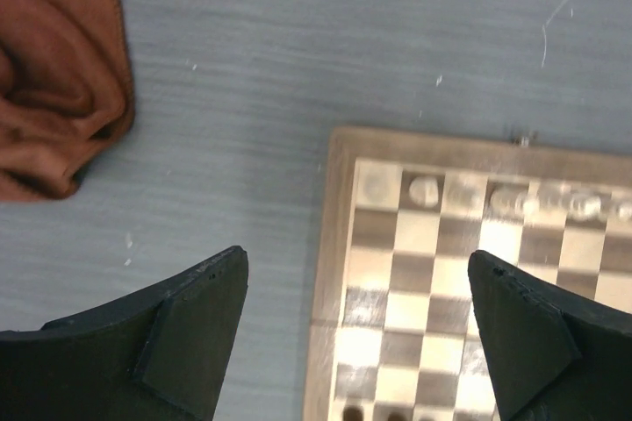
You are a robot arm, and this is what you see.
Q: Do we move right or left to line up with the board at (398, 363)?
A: It's right for the board at (398, 363).
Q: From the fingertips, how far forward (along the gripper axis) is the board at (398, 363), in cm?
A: Around 1.4cm forward.
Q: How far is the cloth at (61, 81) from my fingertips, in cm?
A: About 27.2cm from the cloth at (61, 81).
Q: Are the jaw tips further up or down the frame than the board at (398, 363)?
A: In the frame, the jaw tips appear further up.
